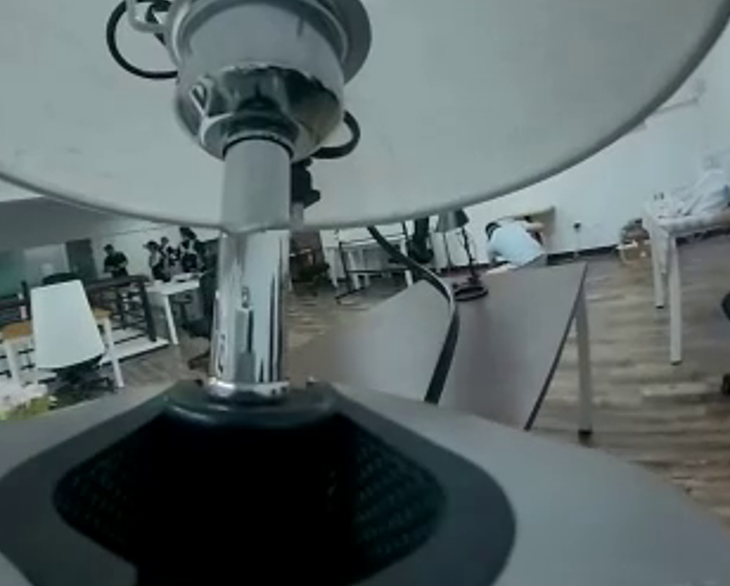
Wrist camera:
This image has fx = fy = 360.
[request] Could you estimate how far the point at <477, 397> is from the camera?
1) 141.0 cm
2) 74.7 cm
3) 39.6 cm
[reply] 2
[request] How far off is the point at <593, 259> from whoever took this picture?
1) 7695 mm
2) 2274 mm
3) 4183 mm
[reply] 3
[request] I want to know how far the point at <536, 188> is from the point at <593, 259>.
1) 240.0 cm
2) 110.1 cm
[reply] 2
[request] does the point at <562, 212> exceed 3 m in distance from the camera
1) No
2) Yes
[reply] 2
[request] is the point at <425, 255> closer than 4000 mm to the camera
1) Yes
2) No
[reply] 2
